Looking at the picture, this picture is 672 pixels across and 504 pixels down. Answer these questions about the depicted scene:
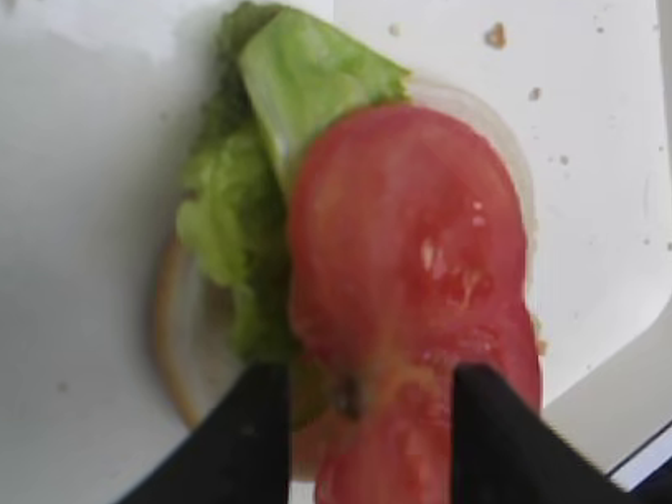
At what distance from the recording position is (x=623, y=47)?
0.20 meters

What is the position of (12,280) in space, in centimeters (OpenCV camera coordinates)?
(-5.7, 0.5, 14.6)

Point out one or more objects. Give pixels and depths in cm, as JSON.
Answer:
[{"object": "tomato slice", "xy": [406, 294], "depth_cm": 12.9}]

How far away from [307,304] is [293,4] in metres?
0.06

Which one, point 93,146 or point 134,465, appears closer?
point 93,146

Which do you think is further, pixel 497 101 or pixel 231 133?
pixel 497 101

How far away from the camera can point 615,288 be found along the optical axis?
0.24 m

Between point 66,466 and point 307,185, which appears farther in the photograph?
point 66,466

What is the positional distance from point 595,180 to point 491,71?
5.2 centimetres

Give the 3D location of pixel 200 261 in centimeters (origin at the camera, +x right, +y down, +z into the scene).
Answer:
(-2.1, 0.2, 12.5)

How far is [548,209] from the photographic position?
0.687ft

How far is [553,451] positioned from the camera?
0.294 ft

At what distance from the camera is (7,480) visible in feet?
0.53

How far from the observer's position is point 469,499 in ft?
0.34

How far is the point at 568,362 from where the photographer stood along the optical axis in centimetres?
24.0

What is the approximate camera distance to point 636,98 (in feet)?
0.69

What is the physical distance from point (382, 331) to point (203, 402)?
4.7cm

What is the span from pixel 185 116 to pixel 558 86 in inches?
3.70
